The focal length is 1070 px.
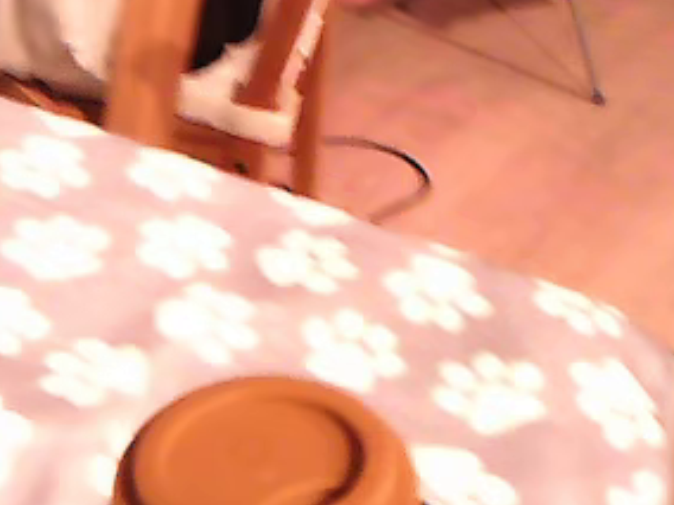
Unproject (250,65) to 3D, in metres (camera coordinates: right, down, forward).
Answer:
(-0.073, -0.160, 0.907)

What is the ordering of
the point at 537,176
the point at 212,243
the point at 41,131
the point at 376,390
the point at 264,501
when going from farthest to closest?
the point at 537,176 > the point at 41,131 > the point at 212,243 > the point at 376,390 > the point at 264,501

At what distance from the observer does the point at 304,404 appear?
4.52 inches

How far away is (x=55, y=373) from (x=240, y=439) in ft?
0.719

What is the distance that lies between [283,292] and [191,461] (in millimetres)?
253

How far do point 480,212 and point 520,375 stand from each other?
131.8 cm

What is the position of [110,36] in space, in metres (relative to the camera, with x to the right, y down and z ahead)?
(-0.118, -0.113, 0.549)

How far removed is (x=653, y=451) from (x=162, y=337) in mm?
155

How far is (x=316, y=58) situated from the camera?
1.147m

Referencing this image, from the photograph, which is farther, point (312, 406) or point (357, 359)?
point (357, 359)

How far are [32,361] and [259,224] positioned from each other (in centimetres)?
10.2

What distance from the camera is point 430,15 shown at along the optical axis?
2.087 m

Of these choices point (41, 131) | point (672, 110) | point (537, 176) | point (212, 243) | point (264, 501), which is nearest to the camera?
point (264, 501)

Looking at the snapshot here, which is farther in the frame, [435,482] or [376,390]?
[376,390]

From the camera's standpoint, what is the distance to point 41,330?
33.0 centimetres

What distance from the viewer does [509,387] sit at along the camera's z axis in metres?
0.345

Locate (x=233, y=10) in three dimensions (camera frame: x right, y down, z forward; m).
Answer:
(-0.057, -0.134, 0.589)

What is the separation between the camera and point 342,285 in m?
0.366

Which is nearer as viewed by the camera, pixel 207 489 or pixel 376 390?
pixel 207 489

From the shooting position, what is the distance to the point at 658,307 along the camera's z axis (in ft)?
5.111

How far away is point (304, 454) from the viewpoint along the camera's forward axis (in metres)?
0.109

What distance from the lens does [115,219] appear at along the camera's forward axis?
37.5cm

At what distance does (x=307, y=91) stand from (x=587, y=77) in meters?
0.969
